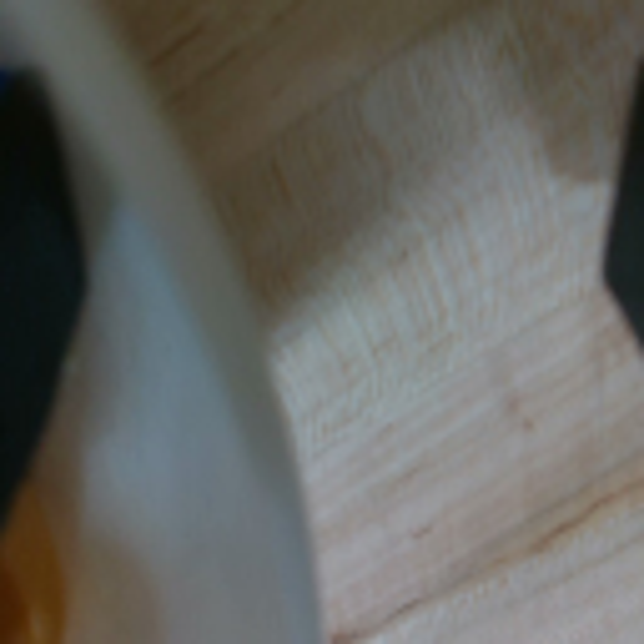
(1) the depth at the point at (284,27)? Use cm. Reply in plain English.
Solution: Relative to the camera, the point at (284,27) sits at a depth of 7.2cm.
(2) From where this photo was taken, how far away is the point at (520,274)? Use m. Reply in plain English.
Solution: The camera sees the point at (520,274) at a depth of 0.086m.
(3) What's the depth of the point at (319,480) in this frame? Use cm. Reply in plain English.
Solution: The distance between the lens and the point at (319,480) is 10.0cm.
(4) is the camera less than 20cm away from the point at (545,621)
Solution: Yes
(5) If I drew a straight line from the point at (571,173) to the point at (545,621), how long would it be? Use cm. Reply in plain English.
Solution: Straight-line distance, the point at (571,173) to the point at (545,621): 6.7cm.
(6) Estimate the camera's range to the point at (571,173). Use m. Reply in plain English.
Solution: From the viewpoint of this photo, the point at (571,173) is 0.080m away.
